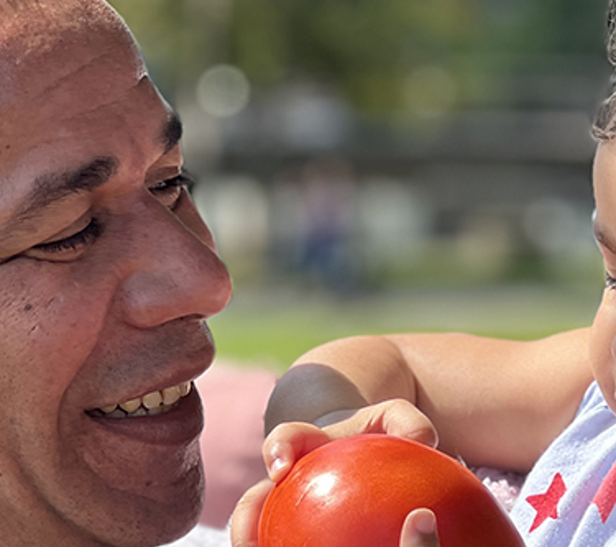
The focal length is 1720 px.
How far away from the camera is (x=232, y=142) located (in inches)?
1290

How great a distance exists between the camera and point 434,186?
118ft

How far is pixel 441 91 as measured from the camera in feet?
155

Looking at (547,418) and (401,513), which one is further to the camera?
(547,418)

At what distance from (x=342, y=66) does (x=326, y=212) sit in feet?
38.4

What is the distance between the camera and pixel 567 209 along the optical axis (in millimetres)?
38543

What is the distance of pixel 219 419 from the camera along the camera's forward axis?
300cm

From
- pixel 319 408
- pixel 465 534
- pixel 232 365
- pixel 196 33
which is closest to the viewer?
pixel 465 534

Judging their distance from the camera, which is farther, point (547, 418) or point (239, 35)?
point (239, 35)

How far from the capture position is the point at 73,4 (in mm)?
2308

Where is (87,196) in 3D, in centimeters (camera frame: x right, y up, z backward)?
(-28, 10, -221)

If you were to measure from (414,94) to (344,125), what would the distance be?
21.0ft

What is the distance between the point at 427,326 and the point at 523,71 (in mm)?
46403

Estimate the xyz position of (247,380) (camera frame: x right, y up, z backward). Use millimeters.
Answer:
(-111, -195, -3140)

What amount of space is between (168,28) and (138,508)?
35.5m

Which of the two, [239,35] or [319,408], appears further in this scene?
[239,35]

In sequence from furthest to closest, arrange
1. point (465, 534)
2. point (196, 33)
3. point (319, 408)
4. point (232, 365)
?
point (196, 33)
point (232, 365)
point (319, 408)
point (465, 534)

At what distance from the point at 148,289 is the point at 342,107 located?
34.8 metres

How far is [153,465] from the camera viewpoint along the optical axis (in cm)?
221

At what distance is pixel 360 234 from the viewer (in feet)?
96.9

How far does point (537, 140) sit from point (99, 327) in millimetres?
36443

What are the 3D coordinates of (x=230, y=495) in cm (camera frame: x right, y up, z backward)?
(-13, -38, -294)

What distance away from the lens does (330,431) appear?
2.03 meters
